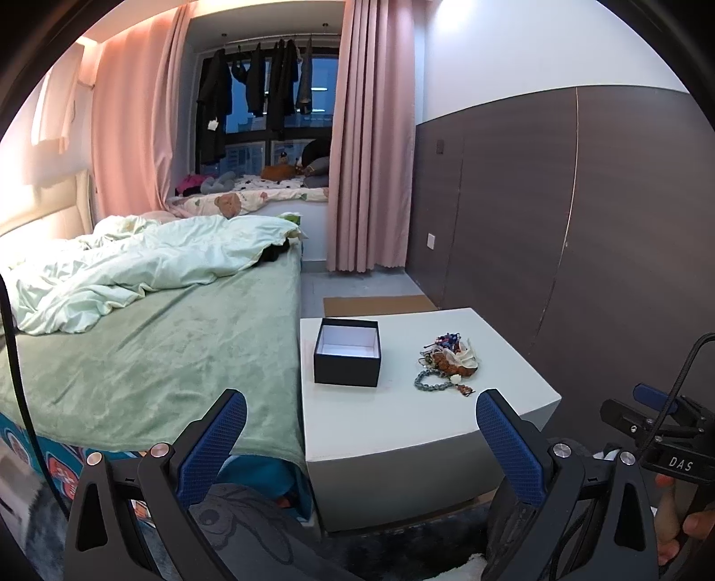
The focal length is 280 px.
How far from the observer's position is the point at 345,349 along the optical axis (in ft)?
1.398

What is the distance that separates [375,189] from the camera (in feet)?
5.709

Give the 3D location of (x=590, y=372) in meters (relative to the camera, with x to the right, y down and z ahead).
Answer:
(0.677, 0.180, 0.578)

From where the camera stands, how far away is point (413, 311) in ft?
5.241

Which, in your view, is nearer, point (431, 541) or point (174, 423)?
point (174, 423)

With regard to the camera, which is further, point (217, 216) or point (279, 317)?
point (217, 216)

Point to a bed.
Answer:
(148,349)

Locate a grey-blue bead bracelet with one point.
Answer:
[431,380]

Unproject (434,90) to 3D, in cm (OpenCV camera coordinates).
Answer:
(51.8, -151.9, 139.4)

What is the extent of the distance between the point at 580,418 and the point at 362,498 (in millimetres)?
706

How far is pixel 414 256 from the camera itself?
1.963 meters

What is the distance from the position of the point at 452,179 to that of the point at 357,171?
652 millimetres

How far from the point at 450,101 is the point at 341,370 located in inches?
66.38

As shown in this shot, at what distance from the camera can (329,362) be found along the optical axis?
0.412 meters

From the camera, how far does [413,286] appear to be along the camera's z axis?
1941 millimetres

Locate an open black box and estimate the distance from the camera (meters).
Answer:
(347, 357), 0.409 meters

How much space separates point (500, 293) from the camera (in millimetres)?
1039

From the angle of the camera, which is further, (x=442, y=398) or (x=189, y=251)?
(x=189, y=251)

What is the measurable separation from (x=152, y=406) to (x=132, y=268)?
59.6 centimetres

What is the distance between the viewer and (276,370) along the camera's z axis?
45.7 centimetres

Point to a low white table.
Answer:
(402, 429)
